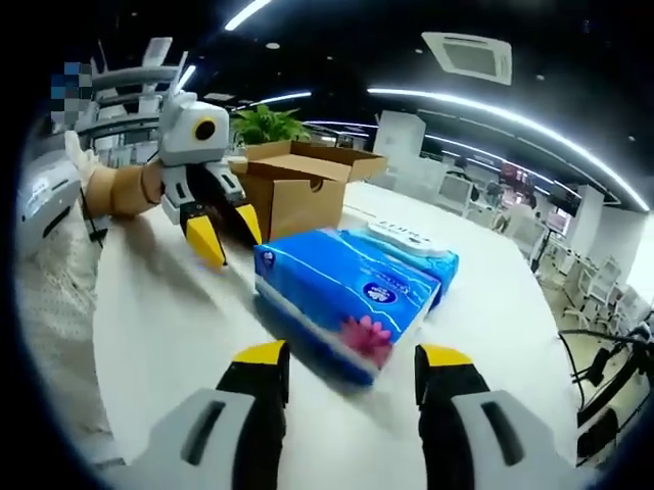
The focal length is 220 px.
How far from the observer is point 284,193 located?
23.7 cm

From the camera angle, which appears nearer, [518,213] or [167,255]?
[167,255]

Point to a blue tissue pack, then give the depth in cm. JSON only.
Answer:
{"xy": [347, 296], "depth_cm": 12.7}

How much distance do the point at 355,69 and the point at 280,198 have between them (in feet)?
12.849

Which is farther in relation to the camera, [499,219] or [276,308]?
[499,219]

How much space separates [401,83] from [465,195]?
2.428 m

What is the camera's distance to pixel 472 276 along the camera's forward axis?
0.333 m

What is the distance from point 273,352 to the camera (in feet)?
0.293

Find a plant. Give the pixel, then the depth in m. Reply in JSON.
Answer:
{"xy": [266, 125], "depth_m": 0.794}

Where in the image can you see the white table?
(164, 327)

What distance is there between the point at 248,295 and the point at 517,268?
61.5 centimetres

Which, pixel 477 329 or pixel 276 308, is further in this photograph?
pixel 477 329

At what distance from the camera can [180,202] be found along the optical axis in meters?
0.148

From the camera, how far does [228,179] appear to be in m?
0.203

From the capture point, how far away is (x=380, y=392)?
0.407 feet

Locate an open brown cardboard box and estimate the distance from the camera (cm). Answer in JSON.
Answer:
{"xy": [301, 189], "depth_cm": 25.9}

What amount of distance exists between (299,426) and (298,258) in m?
0.116

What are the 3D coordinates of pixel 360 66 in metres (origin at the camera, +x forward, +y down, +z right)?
(2.597, -3.016, 0.255)

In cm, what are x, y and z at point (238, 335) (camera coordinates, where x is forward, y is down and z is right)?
(14.1, 6.8, -8.2)

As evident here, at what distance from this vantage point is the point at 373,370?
11.5cm

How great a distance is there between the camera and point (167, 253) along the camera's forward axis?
0.201m
